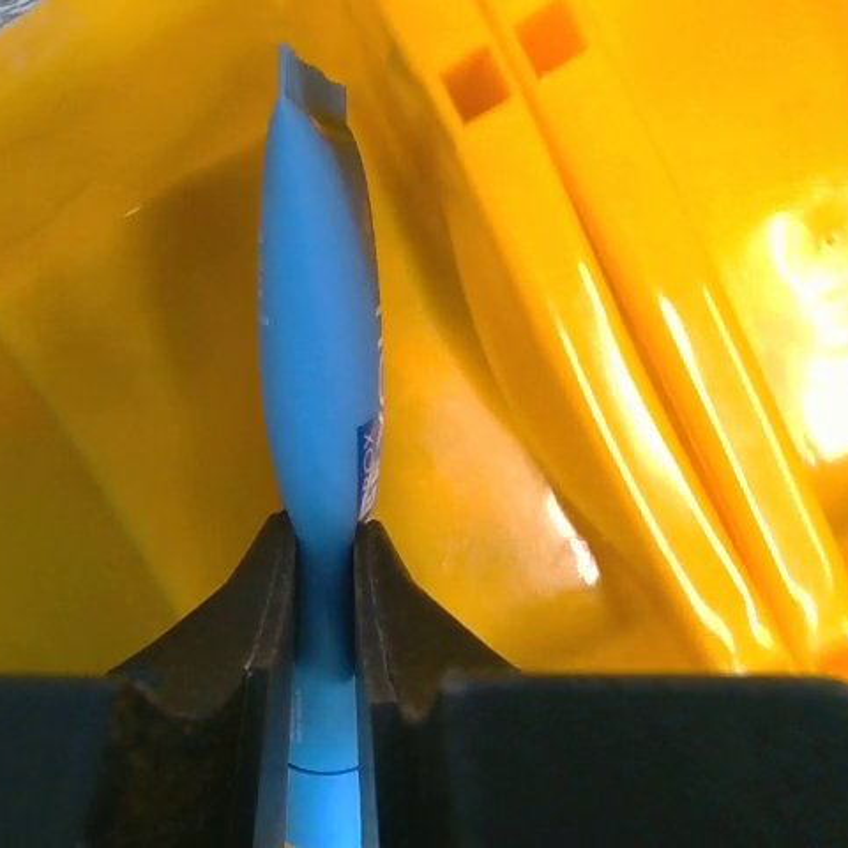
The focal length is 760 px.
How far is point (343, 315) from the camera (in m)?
0.120
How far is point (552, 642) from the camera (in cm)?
18.4
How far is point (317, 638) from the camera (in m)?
0.129
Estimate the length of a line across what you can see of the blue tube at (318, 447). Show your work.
Real span ≈ 1.8 cm
Edge pixels: (273, 448), (379, 446)
Span in the image = sqrt((379 - 273)^2 + (448 - 446)^2) = 106 px
